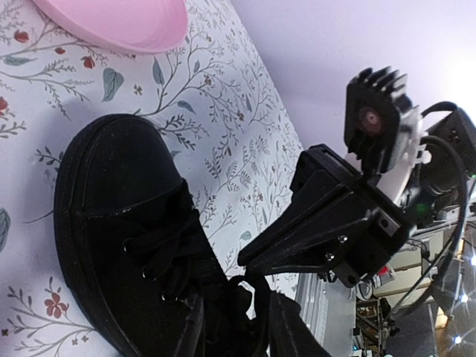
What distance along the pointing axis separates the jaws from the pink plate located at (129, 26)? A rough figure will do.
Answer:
17 centimetres or so.
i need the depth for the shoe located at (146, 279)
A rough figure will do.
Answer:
It's roughly 11 centimetres from the lens.
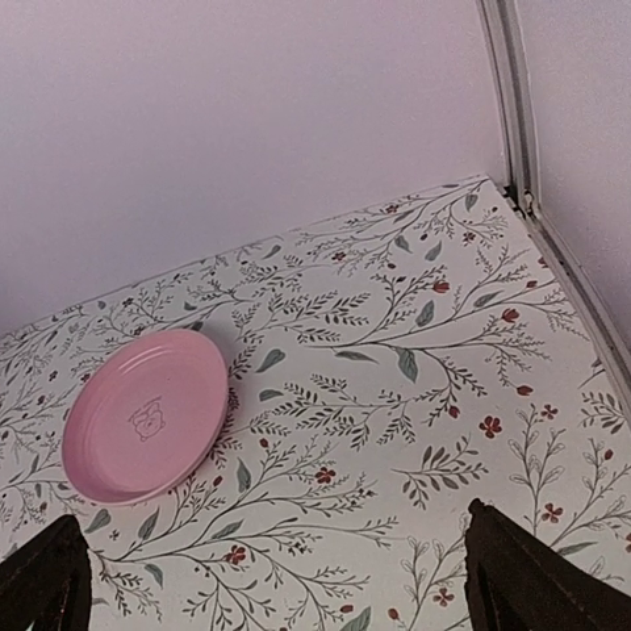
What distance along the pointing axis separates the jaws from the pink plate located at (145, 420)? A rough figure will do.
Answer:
28 centimetres or so.
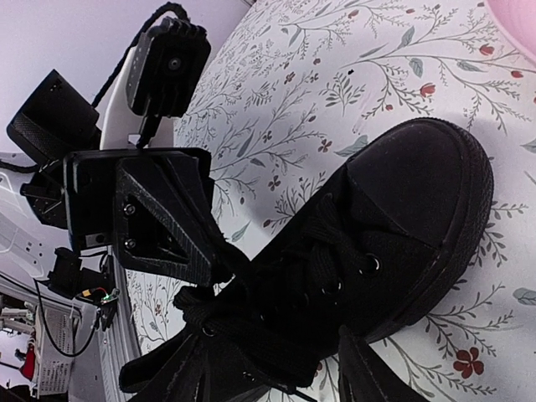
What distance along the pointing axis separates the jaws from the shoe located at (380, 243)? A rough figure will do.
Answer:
2 centimetres or so.
